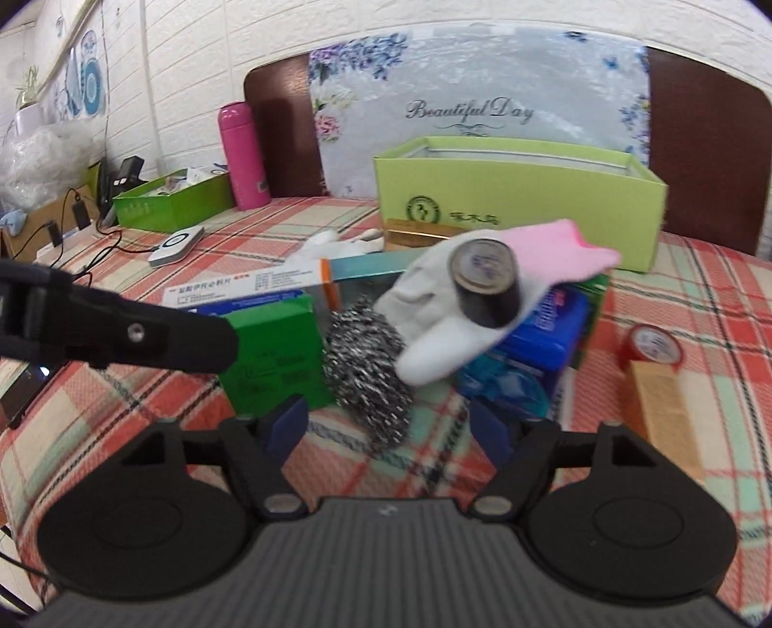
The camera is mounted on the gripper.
Which way, left or right, should you tell someone standing behind the camera and facing the same way to turn so the blue tissue pack is straight ahead?
right
To centre the blue tissue pack in the next shot, should the wrist yaw right or left?
right
If a scanner bar swept this photo starting at its right side, which would it pass over sooner, the black tape roll or the steel-wool scourer?
the black tape roll
Would a block dropped immediately to the image-right of the steel-wool scourer crowd the space between the steel-wool scourer and the black tape roll?
yes
